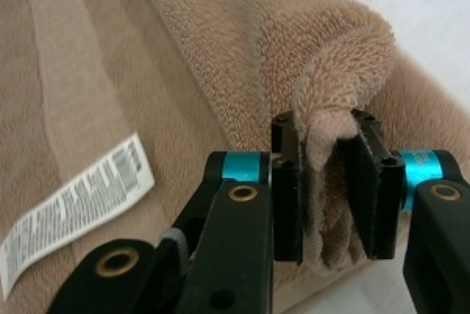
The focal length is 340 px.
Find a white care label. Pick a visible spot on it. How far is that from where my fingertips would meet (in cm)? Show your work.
Where the fingertips would meet: at (313, 146), depth ≈ 11.2 cm
White care label: at (74, 210), depth ≈ 17.1 cm
Ahead = object depth - fingertip depth = 17.1 - 11.2 = 5.9 cm
Right of the fingertips ≈ -11.6 cm
Down from the fingertips ≈ 3.6 cm
Distance = √(ahead² + right² + down²) = √(5.9² + (-11.6)² + 3.6²) = 13.5 cm
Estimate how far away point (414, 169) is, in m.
0.079
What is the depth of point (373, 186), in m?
0.076
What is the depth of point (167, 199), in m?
0.159
